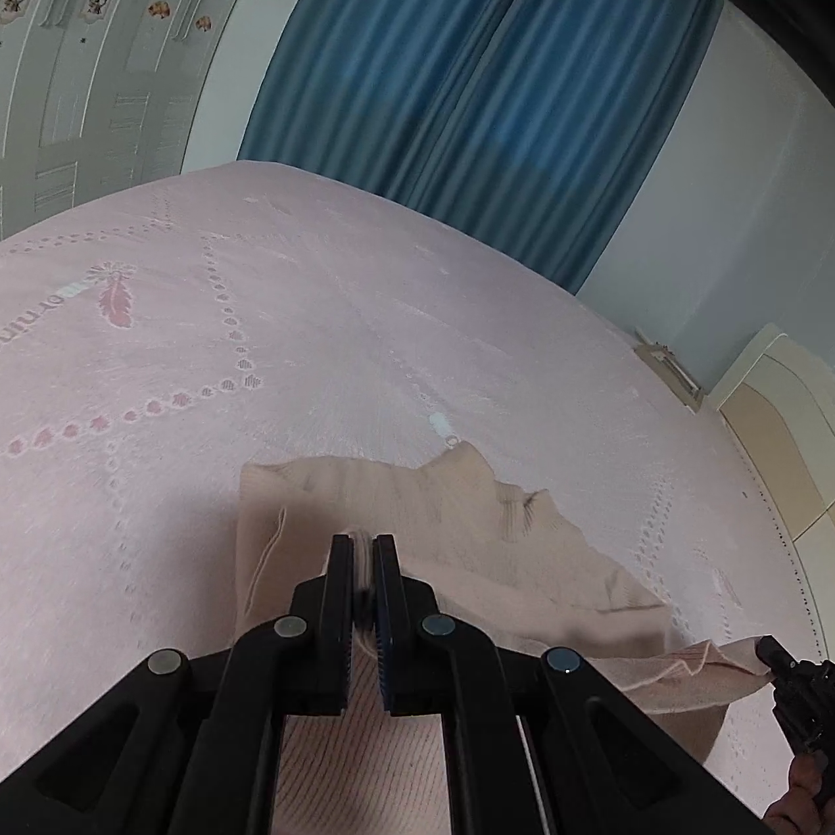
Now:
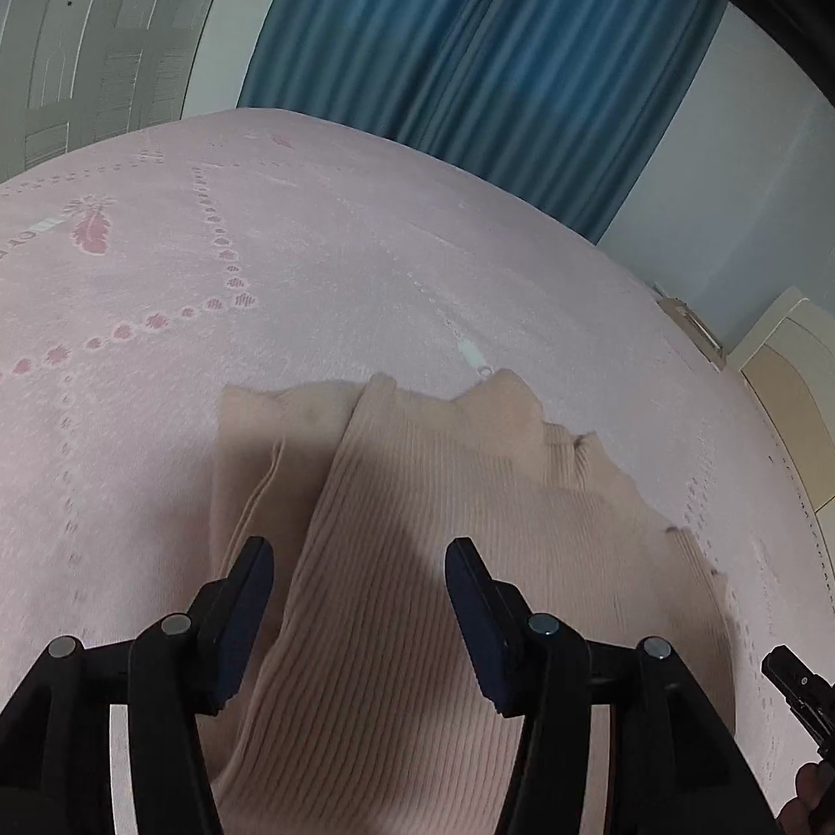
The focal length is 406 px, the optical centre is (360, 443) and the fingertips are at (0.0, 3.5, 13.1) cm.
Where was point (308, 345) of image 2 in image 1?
[305, 422]
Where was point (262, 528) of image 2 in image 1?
[273, 576]
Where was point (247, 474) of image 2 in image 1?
[261, 532]
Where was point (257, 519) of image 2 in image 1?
[269, 568]
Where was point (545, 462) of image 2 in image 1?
[496, 518]
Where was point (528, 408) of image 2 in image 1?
[483, 472]
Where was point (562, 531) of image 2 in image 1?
[509, 579]
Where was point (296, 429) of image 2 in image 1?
[296, 496]
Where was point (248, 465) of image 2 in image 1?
[262, 525]
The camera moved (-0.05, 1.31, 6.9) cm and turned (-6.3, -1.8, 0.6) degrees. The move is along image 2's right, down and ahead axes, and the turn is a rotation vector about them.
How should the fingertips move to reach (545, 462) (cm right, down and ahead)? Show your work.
Match in image 1: (496, 518)
Lens distortion: too large to triangulate
Estimated depth ~ 26.4 cm
Right of the camera ~ 13.0 cm
Down from the camera ~ 1.3 cm
Offset = (right, down, depth) - fingertips = (13.0, 1.3, 26.4) - (0.0, 3.5, 13.1) = (13.0, -2.2, 13.3) cm
Is that point where the fingertips would close? no
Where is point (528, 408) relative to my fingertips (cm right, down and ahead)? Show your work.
Match in image 1: (483, 472)
Lens distortion: too large to triangulate
Estimated depth ~ 26.8 cm
Right of the camera ~ 11.8 cm
Down from the camera ~ -2.5 cm
Offset = (right, down, depth) - fingertips = (11.8, -2.5, 26.8) - (0.0, 3.5, 13.1) = (11.8, -6.0, 13.7) cm
Is that point where the fingertips would close? no
